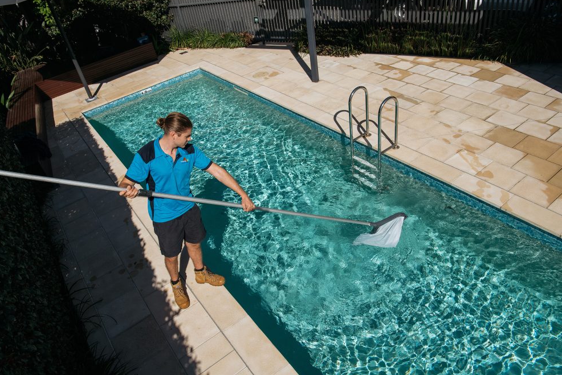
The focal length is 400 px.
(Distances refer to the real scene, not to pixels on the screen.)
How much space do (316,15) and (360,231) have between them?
8.44 metres

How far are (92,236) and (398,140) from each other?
546 centimetres

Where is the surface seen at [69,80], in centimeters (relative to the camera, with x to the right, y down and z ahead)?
(-646, -329, 1226)

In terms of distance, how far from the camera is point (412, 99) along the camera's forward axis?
855 centimetres

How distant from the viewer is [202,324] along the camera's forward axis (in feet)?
15.5

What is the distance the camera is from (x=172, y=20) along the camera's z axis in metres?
14.7

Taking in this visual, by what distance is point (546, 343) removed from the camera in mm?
4340

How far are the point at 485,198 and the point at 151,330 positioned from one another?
15.9 ft

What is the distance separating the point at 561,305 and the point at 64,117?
11262mm

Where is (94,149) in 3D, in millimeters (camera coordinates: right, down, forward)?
(-4115, -836, 8840)

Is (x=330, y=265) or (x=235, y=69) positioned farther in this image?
(x=235, y=69)

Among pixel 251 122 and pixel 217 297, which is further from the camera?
pixel 251 122

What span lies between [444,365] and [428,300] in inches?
31.4

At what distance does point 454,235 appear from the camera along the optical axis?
5707mm

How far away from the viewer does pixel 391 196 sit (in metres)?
6.53

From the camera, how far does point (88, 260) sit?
19.3 feet

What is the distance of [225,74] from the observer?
37.8 feet

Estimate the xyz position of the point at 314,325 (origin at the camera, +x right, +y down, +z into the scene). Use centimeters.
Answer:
(41, 168, 490)

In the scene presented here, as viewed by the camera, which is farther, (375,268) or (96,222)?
(96,222)

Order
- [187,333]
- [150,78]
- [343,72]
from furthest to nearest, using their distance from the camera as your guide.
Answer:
[150,78] > [343,72] > [187,333]

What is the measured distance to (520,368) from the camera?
421cm

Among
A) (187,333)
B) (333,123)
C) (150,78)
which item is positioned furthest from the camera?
(150,78)

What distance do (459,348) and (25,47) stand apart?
1463cm
